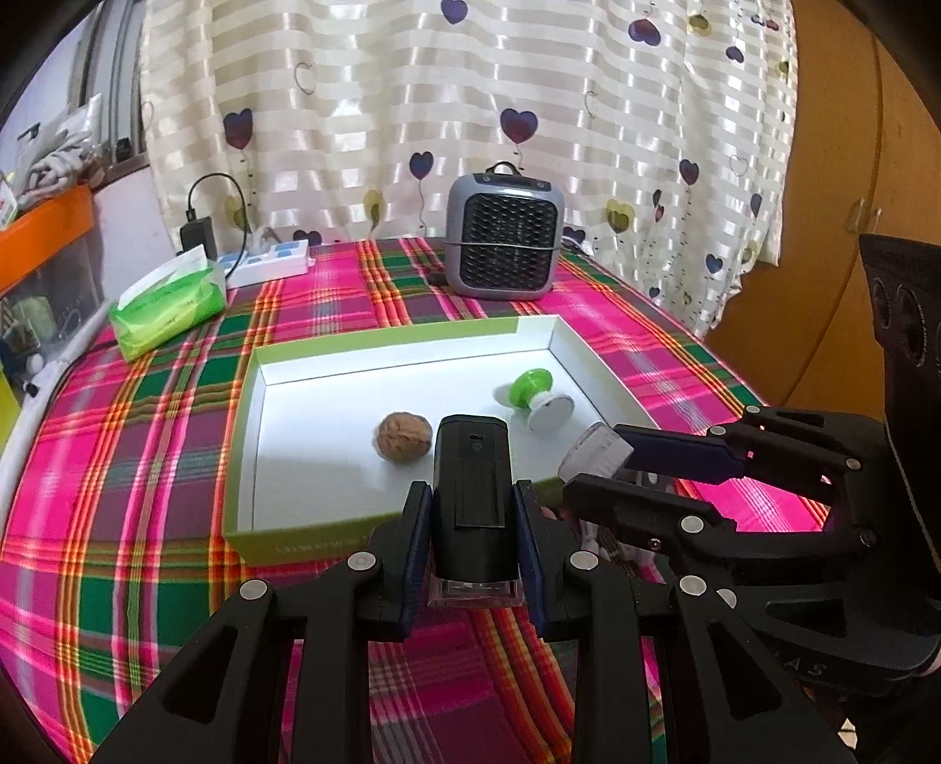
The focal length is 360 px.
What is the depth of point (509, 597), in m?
0.10
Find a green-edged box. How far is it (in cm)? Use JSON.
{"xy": [294, 544], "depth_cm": 13.7}
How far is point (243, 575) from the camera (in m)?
0.14
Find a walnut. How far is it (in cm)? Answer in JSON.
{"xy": [403, 435], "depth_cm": 19.3}
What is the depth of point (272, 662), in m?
0.05
